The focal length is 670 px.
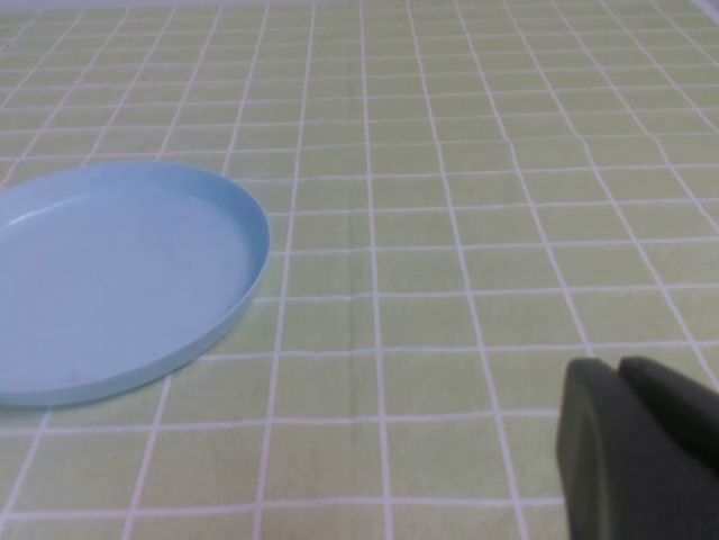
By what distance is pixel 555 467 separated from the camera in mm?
263

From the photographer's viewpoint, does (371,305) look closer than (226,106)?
Yes

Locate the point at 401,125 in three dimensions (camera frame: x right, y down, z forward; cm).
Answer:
(3.7, -10.8, 48.1)

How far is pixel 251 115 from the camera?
0.495 meters

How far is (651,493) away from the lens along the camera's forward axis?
67 mm

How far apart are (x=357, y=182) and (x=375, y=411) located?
0.592 feet

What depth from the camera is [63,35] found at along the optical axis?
0.615 meters

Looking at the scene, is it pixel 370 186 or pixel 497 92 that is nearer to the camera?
pixel 370 186

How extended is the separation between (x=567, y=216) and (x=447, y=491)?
20.1cm

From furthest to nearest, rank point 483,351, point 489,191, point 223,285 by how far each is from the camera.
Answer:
point 489,191, point 223,285, point 483,351

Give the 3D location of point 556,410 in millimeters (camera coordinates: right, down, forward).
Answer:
(87, 56, 285)

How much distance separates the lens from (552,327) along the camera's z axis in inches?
12.71

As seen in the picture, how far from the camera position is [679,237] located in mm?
377

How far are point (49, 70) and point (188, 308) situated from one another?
0.332 metres

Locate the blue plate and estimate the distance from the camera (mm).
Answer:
(114, 271), 355 mm

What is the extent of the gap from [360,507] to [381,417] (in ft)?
0.138

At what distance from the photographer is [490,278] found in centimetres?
35.1

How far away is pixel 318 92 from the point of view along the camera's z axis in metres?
0.523
